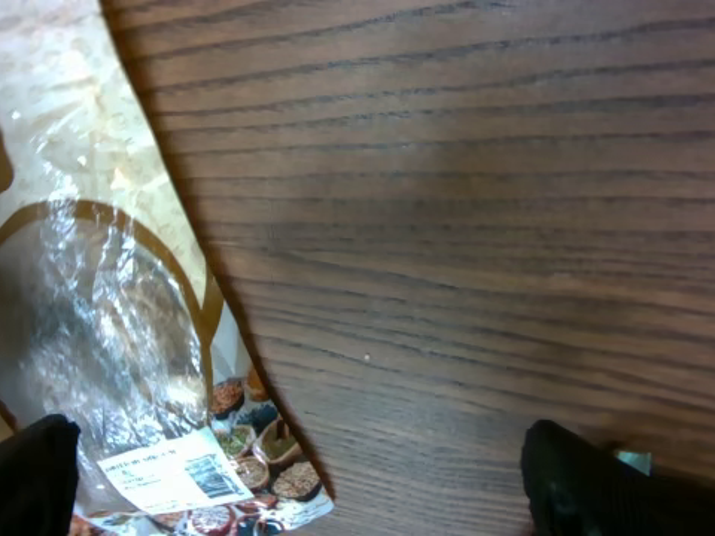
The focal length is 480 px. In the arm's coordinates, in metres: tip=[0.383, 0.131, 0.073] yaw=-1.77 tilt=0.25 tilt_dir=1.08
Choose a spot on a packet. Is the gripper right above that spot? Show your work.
Packet: pixel (12, 203)
Going straight down, the gripper lands at: (367, 289)
Gap right in the image ≈ -0.123 m
Gap up in the image ≈ 0.027 m
Image right, in the arm's axes = (cos(yaw), sin(yaw)) = (cos(-1.77), sin(-1.77)) = (-0.198, -0.980)
Image up, in the arm's axes = (-sin(yaw), cos(yaw)) = (0.980, -0.198)
Move = gap right × image right + gap up × image up = -0.123 × (-0.198, -0.980) + 0.027 × (0.980, -0.198) = (0.051, 0.115) m
Goal = tip + move = (0.383, 0.131) + (0.051, 0.115) = (0.434, 0.246) m
Length of the move = √(0.051² + 0.115²) = 0.126 m
Lined up (within 0.02 m)? 0.126 ≥ 0.02, so no
